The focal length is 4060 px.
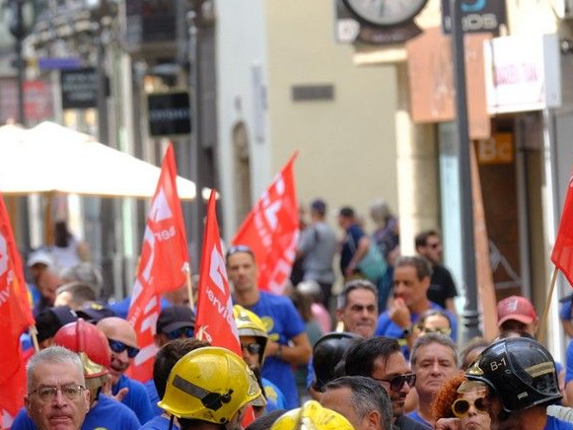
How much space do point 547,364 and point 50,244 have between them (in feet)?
101

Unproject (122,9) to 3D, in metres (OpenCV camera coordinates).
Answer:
(-2.46, -3.09, 61.09)

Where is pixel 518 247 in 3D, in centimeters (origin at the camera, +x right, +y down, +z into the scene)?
(237, 33, 4166)

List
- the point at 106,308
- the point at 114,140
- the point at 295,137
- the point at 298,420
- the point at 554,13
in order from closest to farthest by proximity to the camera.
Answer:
the point at 298,420 < the point at 106,308 < the point at 554,13 < the point at 295,137 < the point at 114,140

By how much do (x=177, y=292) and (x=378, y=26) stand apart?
467 inches

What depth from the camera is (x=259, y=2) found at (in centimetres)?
5142

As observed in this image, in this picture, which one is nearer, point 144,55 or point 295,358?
point 295,358

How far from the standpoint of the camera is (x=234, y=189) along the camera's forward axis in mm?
54623

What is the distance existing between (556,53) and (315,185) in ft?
53.5

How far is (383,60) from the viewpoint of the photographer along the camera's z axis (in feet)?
141

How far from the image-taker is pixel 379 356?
15661 millimetres

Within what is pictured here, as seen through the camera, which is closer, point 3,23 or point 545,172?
point 545,172

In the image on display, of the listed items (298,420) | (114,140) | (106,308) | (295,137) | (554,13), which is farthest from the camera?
(114,140)

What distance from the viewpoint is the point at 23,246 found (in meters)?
75.4

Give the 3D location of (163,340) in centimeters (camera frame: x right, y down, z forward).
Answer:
(-64, 65, 2109)

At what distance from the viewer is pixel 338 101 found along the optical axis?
51720 millimetres

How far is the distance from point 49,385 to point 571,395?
5538 mm

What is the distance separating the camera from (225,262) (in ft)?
70.2

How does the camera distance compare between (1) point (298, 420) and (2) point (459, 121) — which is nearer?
(1) point (298, 420)

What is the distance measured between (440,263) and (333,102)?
19.6 metres

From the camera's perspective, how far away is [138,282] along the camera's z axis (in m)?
23.5

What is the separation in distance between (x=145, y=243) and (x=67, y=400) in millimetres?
10646

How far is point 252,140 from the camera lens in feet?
173
